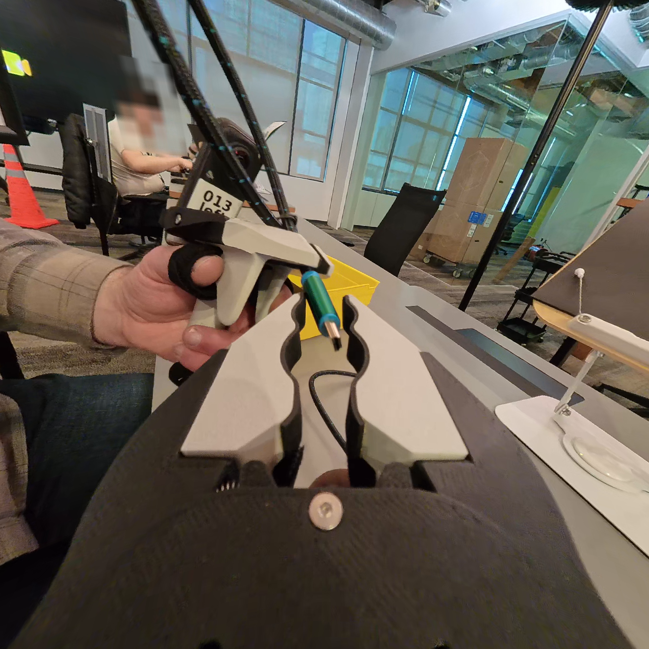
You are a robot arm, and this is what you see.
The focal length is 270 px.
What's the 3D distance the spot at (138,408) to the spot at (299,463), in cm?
22.0 centimetres.
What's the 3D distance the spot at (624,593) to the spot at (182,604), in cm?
40.4 centimetres.
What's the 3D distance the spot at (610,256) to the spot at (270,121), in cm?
527.1 centimetres.
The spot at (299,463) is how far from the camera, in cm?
29.2 centimetres.
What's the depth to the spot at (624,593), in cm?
24.2 centimetres.
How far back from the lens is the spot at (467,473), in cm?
6.0 centimetres.
